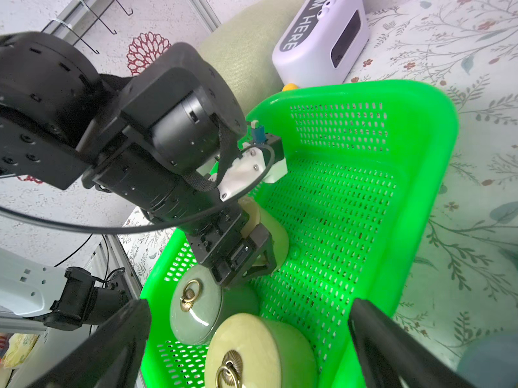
Camera's-eye view: which sideways move, right or left, would risk hitting the green canister at <203, 303>?
left
If you faced the camera, which of your ears, right or left, would be farther from the bright green basket at <369, 136>?
right
